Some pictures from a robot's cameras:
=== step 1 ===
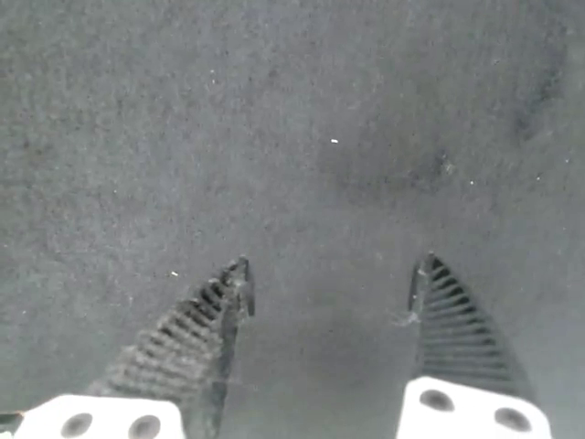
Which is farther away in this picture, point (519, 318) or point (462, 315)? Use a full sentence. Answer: Of point (519, 318) and point (462, 315), the one with the larger depth is point (519, 318).
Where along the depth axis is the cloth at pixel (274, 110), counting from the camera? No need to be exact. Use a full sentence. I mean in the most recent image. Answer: The cloth at pixel (274, 110) has a depth from the camera of 16 centimeters.
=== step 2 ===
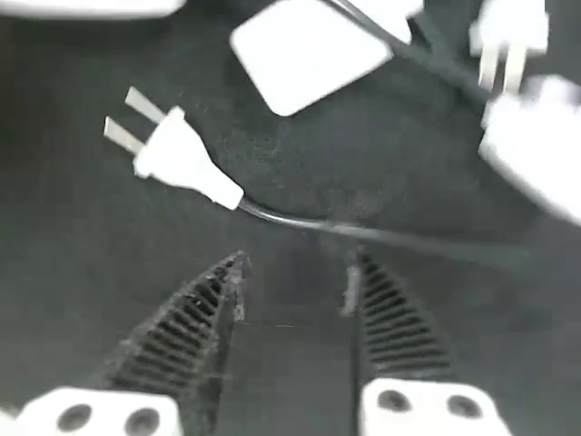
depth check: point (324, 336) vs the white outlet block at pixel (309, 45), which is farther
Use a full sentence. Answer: Measured from the camera, the farther of point (324, 336) and the white outlet block at pixel (309, 45) is point (324, 336).
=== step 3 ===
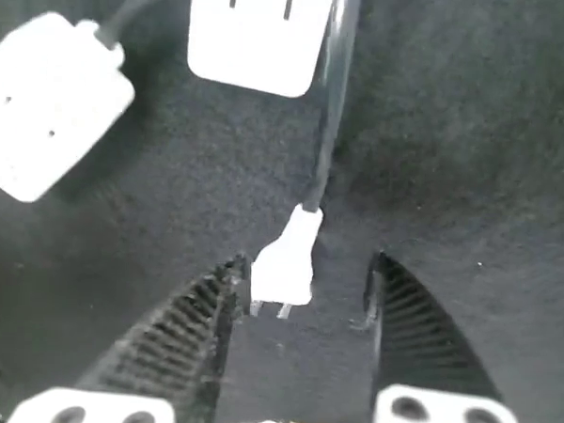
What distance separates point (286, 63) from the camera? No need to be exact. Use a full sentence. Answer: Seen from the camera, point (286, 63) lies at a depth of 11 centimeters.
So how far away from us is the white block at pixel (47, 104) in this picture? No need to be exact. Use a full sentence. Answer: The camera sees the white block at pixel (47, 104) at a depth of 11 centimeters.
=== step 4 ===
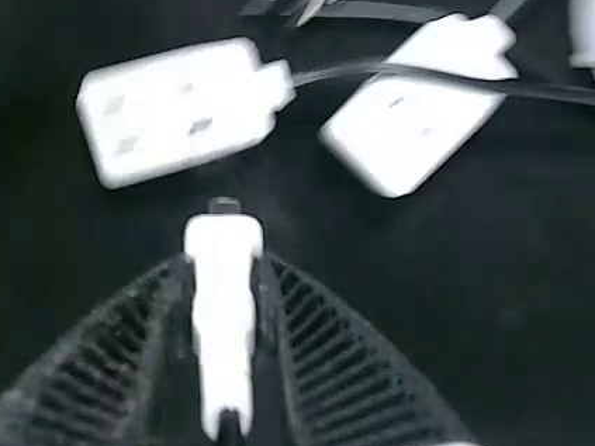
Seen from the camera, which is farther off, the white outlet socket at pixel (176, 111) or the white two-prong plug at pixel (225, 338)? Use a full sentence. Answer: Ranking the white outlet socket at pixel (176, 111) and the white two-prong plug at pixel (225, 338) by depth, the farther comes out as the white outlet socket.
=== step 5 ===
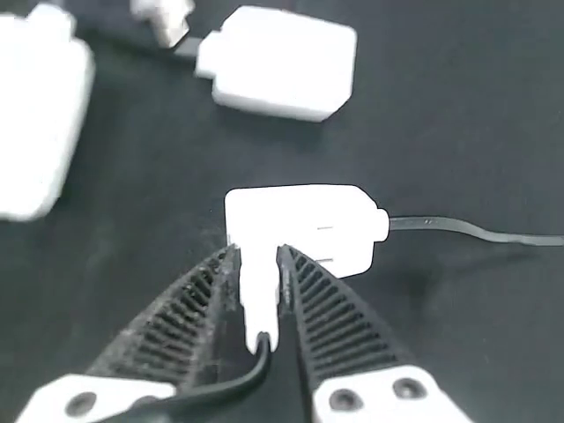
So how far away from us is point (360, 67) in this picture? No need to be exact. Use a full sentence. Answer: Measured from the camera, point (360, 67) is 18 centimeters away.
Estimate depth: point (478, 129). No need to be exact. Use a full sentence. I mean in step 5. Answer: The camera's distance to point (478, 129) comes out to 21 centimeters.
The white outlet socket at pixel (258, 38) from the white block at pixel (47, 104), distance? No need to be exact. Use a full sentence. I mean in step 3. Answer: Measured in 3D, the distance from the white outlet socket at pixel (258, 38) to the white block at pixel (47, 104) is 6 centimeters.
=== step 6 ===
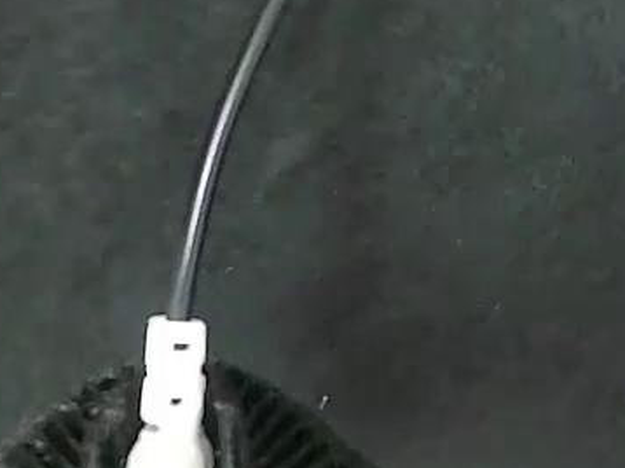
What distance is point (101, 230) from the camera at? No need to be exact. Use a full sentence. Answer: The estimated depth of point (101, 230) from the camera is 16 centimeters.
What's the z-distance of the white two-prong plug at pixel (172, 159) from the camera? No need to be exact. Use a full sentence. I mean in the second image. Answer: Seen from the camera, the white two-prong plug at pixel (172, 159) lies at a depth of 16 centimeters.
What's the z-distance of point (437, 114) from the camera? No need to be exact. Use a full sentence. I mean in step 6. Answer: The range from the camera to point (437, 114) is 15 centimeters.
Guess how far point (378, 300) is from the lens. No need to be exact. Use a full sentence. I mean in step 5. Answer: Looking through the camera, point (378, 300) is about 19 centimeters away.
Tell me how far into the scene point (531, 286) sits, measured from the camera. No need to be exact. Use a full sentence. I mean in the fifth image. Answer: Relative to the camera, point (531, 286) sits at a depth of 22 centimeters.
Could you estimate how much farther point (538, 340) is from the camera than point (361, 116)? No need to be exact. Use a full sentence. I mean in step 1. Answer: The range offset of point (538, 340) beyond point (361, 116) is 4 centimeters.
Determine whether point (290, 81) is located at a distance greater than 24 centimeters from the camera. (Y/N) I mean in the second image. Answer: N.
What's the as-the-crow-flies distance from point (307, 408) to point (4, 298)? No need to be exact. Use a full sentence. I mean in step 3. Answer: distance from point (307, 408) to point (4, 298) is roughly 15 centimeters
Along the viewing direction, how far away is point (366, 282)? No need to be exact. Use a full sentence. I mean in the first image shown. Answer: The camera sees point (366, 282) at a depth of 18 centimeters.
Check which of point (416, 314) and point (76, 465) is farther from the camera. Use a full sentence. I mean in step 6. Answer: Between point (76, 465) and point (416, 314), the one that lies farther from the camera is point (416, 314).
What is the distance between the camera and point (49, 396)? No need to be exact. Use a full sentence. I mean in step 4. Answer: The distance between the lens and point (49, 396) is 9 centimeters.
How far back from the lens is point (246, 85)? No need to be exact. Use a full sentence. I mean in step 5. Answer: Relative to the camera, point (246, 85) sits at a depth of 16 centimeters.
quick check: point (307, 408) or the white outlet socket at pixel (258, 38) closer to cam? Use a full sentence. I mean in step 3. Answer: Between point (307, 408) and the white outlet socket at pixel (258, 38), the one that comes first in depth is the white outlet socket at pixel (258, 38).
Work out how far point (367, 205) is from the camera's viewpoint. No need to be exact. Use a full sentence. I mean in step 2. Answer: Along the camera's viewing axis, point (367, 205) is 17 centimeters out.
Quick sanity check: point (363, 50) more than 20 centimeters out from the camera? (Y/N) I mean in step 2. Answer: N.
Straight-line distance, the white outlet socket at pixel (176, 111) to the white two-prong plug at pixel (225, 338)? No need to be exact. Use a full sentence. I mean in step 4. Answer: Between the white outlet socket at pixel (176, 111) and the white two-prong plug at pixel (225, 338), the distance is 8 centimeters.
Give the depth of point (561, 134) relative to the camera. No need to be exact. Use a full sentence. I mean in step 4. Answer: The depth of point (561, 134) is 21 centimeters.
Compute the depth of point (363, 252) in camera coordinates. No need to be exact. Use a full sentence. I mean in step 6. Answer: Point (363, 252) is at a depth of 16 centimeters.
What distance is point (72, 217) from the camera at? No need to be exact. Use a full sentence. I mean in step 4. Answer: Point (72, 217) is at a depth of 19 centimeters.
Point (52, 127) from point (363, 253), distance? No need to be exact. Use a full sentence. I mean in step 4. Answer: The real-world distance between point (52, 127) and point (363, 253) is approximately 10 centimeters.
